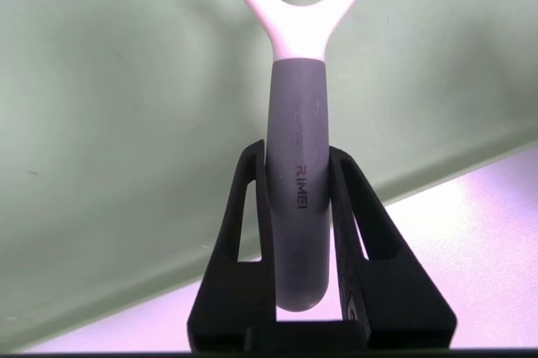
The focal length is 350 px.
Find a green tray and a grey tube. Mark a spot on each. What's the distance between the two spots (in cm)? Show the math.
Green tray: at (99, 70), depth ≈ 17.5 cm
Grey tube: at (298, 117), depth ≈ 12.0 cm
Gap across the image ≈ 10.2 cm
Depth gap = 17.5 - 12.0 = 5.5 cm
Total distance = √(gap across the image² + depth gap²) = √(10.2² + 5.5²) = 11.6 cm
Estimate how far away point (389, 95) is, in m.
0.18
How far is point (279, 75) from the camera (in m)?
0.12
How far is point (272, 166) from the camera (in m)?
0.12
